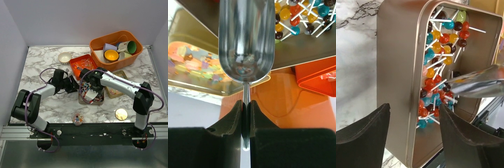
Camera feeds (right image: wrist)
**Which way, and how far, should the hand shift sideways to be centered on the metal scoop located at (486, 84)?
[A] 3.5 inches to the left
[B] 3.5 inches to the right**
[B] 3.5 inches to the right

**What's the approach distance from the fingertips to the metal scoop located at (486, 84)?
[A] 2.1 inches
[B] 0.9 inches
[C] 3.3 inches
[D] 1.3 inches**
[A] 2.1 inches

